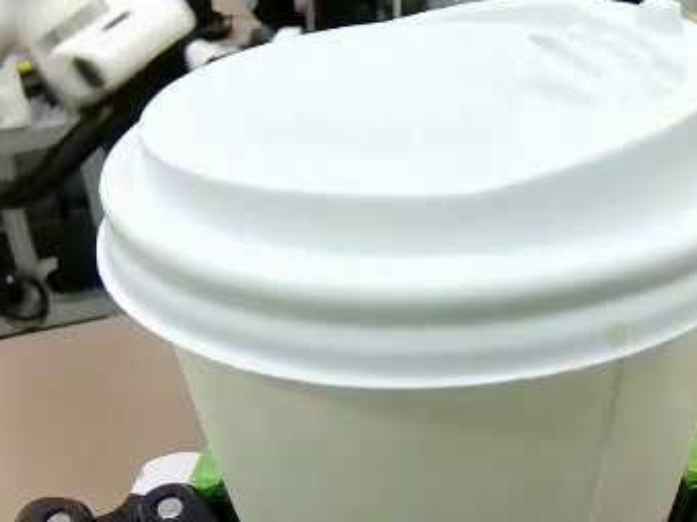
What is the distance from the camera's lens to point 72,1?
0.411 m

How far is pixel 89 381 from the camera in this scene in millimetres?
818

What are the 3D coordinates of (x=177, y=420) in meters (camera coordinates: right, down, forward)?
(-0.179, 0.167, 0.757)

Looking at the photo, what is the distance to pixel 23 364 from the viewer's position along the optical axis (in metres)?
0.847

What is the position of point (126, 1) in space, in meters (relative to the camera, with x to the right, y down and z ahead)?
(-0.139, -0.155, 0.426)

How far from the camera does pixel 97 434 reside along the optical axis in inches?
29.18

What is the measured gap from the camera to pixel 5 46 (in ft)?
1.408

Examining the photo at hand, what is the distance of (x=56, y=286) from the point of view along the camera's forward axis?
8.741 feet

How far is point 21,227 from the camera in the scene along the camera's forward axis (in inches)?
91.76

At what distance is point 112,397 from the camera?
0.790 meters

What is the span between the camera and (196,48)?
453mm
